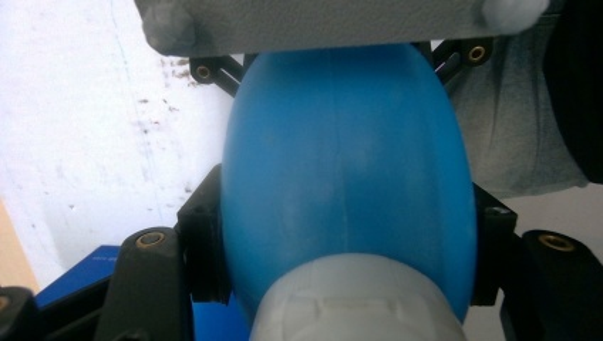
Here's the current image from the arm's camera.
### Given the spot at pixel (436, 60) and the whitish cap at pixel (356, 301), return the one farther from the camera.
The spot at pixel (436, 60).

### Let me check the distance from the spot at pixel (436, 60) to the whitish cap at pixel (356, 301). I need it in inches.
3.0 inches.

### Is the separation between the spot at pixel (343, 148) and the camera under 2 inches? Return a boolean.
False

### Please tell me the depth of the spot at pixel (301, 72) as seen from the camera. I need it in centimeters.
7.3 centimeters.

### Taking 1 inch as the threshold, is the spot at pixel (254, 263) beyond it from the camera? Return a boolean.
True

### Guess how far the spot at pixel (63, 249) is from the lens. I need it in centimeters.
39.8 centimeters.

